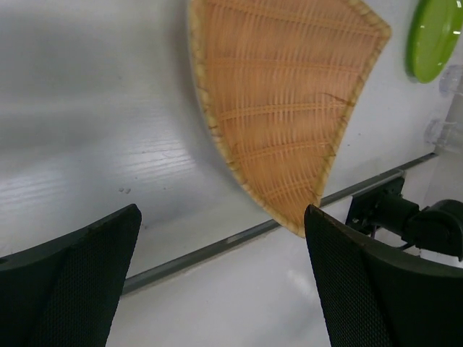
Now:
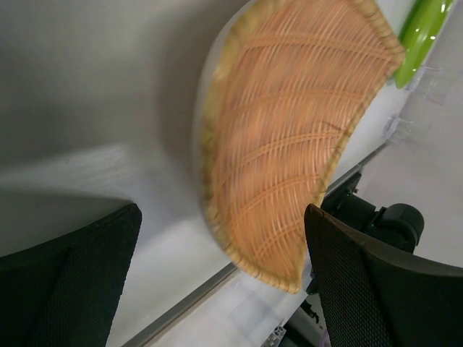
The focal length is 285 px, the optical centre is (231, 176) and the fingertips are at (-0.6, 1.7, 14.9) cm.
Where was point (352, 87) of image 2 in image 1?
[348, 62]
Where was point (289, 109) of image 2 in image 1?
[289, 78]
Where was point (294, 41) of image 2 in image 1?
[278, 16]
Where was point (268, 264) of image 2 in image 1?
[278, 206]
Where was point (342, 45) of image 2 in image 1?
[327, 24]
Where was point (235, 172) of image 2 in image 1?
[241, 117]
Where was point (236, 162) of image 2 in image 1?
[241, 109]
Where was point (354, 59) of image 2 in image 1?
[342, 37]
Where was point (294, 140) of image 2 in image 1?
[299, 107]
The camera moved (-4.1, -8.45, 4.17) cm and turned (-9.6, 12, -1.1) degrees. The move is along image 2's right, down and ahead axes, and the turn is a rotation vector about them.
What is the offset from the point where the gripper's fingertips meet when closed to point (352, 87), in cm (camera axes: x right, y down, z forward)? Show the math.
In image 1: (348, 62)
Lens distortion: small
With the camera's turn undone = (348, 62) rotated by (9.6, -12, 1.1) degrees = (292, 14)
Parallax in y = 14 - 87 = -73 px
Pixels from centre = 14 - 176 = -162 px
Depth = (focal length * move down - pixels from centre * move ahead) / parallax = (285 * (-8.45) - (-162) * 4.17) / (-73) = (-2408.25 - (-675.54)) / (-73) = -1732.71 / (-73) = 23.7 cm
Right of the camera = (x - centre x) * depth / focal length = (352 - 231) * 23.7 / 285 = 10.1 cm
Down from the camera = (y - centre y) * depth / focal length = (87 - 176) * 23.7 / 285 = -7.4 cm
From the fingertips = (right, down, depth) - fingertips = (10.1, -7.4, 23.7) - (-0.6, 1.7, 14.9) = (10.7, -9.1, 8.8) cm
If I closed now, would that point be between the fingertips? no
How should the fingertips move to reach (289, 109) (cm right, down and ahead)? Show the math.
In image 1: (289, 78)
Lens distortion: small
With the camera's turn undone = (289, 78) rotated by (9.6, -12, 1.1) degrees = (233, 24)
Parallax in y = 24 - 109 = -85 px
Pixels from centre = 24 - 176 = -152 px
Depth = (focal length * move down - pixels from centre * move ahead) / parallax = (285 * (-8.45) - (-152) * 4.17) / (-85) = (-2408.25 - (-633.84)) / (-85) = -1774.41 / (-85) = 20.9 cm
Right of the camera = (x - centre x) * depth / focal length = (289 - 231) * 20.9 / 285 = 4.3 cm
Down from the camera = (y - centre y) * depth / focal length = (109 - 176) * 20.9 / 285 = -4.9 cm
From the fingertips = (right, down, depth) - fingertips = (4.3, -4.9, 20.9) - (-0.6, 1.7, 14.9) = (4.9, -6.6, 6.0) cm
If I closed now, would that point be between the fingertips? no
